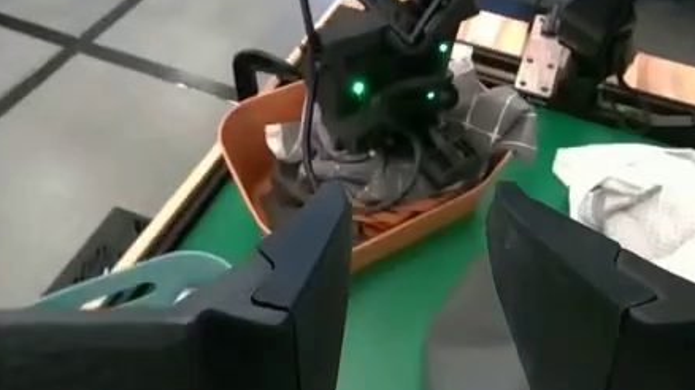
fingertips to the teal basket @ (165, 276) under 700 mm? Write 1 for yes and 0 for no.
1
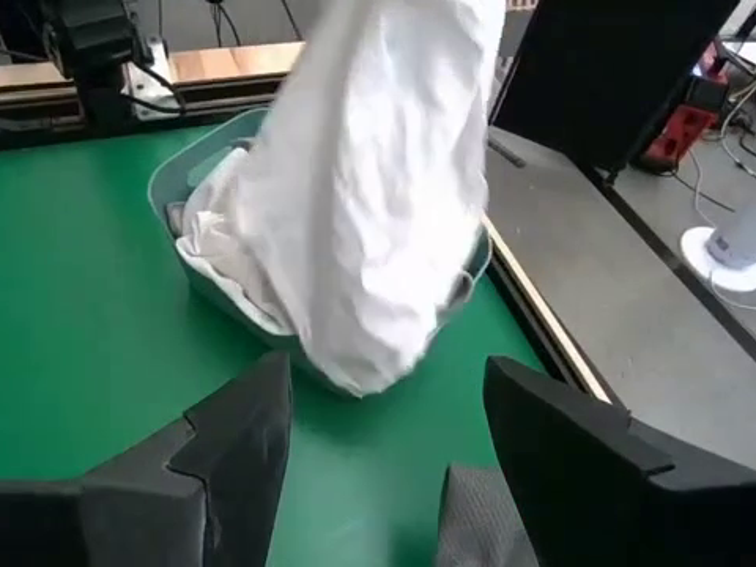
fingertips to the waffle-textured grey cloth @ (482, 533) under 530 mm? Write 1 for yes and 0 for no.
1
